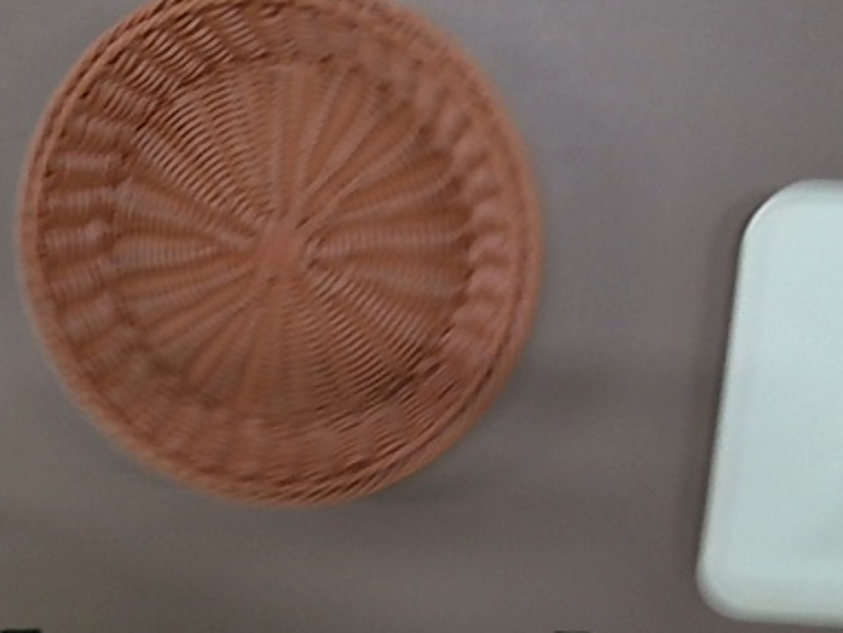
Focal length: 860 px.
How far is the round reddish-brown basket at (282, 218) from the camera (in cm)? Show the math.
Actual size ≈ 29.0 cm
Edge pixels: (18, 236), (538, 236)
Size in the image = 538 − 18 = 520 px
Depth = focal length × actual size ÷ size in the image = 860 × 29.0 ÷ 520 = 48.0 cm
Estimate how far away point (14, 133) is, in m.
0.528
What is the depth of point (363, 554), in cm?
56.7
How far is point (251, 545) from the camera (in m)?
0.573
